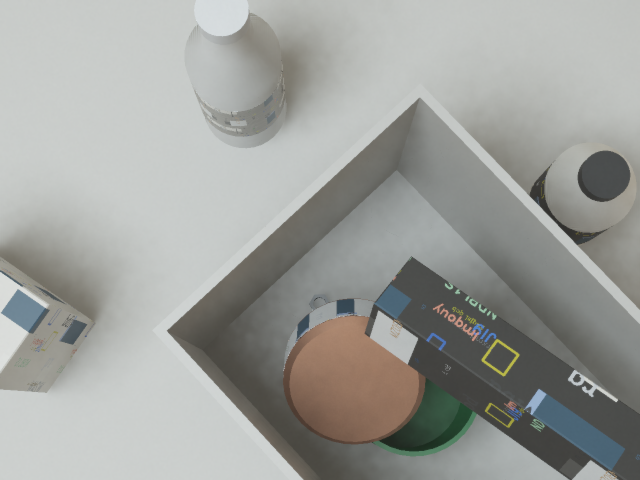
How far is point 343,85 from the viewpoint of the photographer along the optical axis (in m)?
0.944

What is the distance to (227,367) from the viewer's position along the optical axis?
914mm

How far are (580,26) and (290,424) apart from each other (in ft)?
1.172

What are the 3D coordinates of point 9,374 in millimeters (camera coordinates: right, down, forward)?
(-186, 81, 778)

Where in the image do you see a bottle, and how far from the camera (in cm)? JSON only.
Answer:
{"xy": [236, 72], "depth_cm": 77.3}

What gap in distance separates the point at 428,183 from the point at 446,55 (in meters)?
0.120

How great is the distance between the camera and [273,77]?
801 mm

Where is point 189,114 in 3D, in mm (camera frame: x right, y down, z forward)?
(-95, -91, 941)

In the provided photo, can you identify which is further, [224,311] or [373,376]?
[224,311]

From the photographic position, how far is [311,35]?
0.949m

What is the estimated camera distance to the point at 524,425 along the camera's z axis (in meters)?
0.710

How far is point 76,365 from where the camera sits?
36.11 inches

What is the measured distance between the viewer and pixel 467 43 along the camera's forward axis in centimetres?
94.8

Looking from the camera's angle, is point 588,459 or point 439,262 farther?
point 439,262

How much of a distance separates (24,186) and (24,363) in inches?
7.16

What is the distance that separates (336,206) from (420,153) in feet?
0.208

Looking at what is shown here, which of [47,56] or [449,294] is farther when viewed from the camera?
[47,56]

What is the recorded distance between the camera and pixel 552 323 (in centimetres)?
89.4
